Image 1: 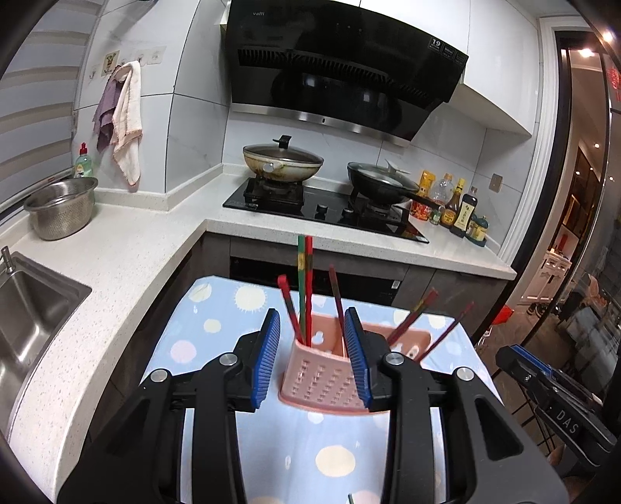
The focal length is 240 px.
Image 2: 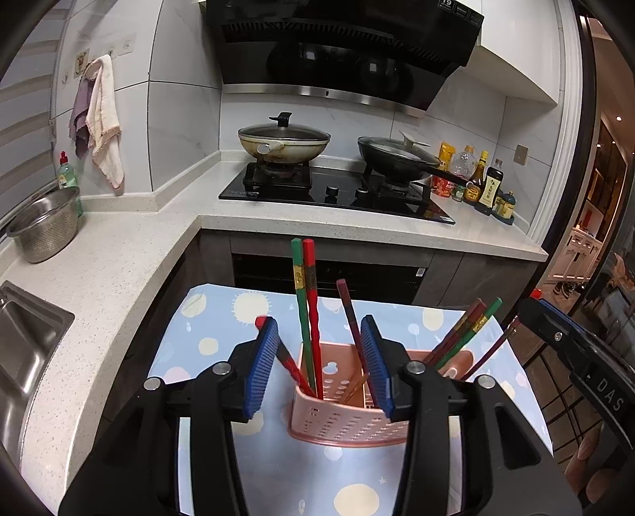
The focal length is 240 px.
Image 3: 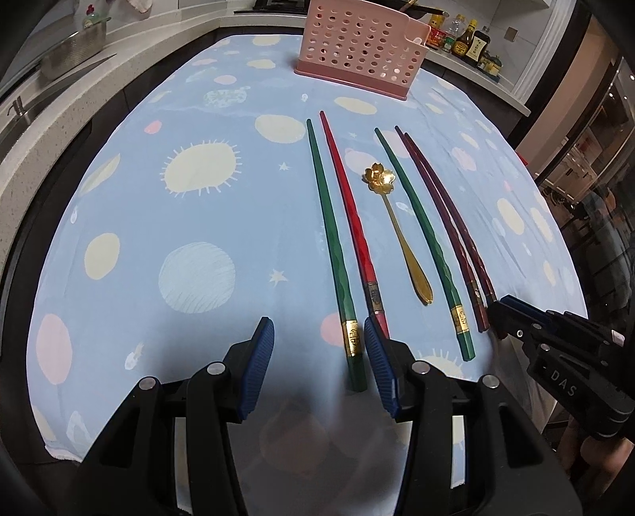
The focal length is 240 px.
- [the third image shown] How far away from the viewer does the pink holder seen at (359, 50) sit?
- ~25.0 centimetres.
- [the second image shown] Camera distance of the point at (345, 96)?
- ~85.1 centimetres.
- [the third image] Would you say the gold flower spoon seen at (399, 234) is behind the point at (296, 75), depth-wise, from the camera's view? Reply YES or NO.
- NO.
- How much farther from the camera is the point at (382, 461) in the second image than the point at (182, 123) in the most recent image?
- 3.2 centimetres.
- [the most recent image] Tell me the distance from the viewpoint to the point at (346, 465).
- ~9.3 centimetres.
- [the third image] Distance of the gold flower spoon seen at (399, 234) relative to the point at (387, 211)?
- ~2.1 centimetres.
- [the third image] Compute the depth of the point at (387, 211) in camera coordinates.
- ~18.0 centimetres.
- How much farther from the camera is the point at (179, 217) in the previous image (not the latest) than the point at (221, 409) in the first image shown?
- 48.1 centimetres.
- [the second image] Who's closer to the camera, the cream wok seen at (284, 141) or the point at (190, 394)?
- The point at (190, 394).
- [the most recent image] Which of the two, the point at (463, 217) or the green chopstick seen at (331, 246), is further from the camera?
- The point at (463, 217).
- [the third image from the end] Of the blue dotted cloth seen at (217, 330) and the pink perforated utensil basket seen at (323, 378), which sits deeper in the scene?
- The blue dotted cloth.
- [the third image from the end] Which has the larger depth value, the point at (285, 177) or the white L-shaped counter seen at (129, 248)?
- The point at (285, 177).
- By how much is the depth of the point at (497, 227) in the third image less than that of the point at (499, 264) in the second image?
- 51.8 centimetres.
